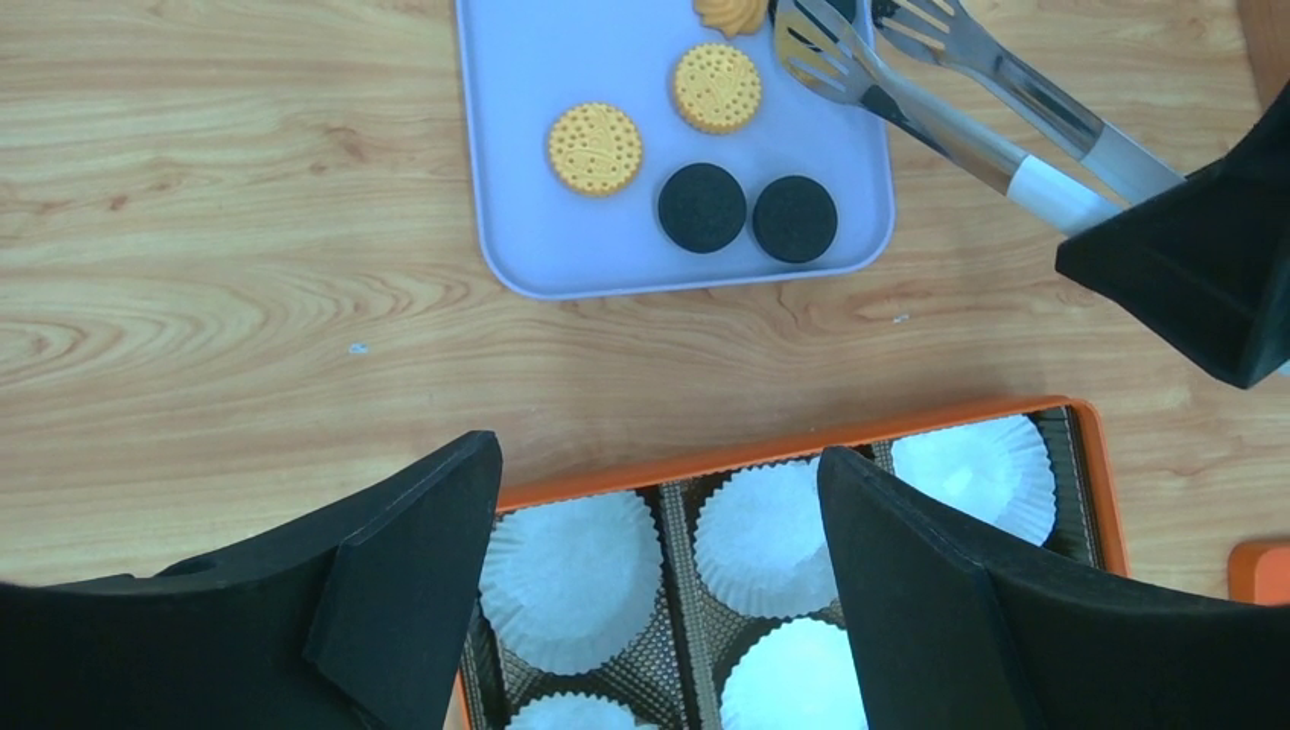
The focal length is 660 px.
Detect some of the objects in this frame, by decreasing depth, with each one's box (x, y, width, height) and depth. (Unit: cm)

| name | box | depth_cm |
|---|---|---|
| white paper cupcake liner | [891, 415, 165, 129] | 36.1 |
| round yellow cracker | [672, 43, 90, 91] | 35.0 |
| black round cookie | [751, 175, 87, 88] | 34.6 |
| white paper cupcake liner | [695, 458, 143, 159] | 34.4 |
| black round cookie | [657, 163, 90, 91] | 34.1 |
| round yellow cracker | [548, 102, 95, 94] | 33.7 |
| white paper cupcake liner | [720, 619, 147, 111] | 33.4 |
| white paper cupcake liner | [481, 493, 181, 182] | 33.0 |
| orange divided box | [456, 397, 671, 333] | 32.6 |

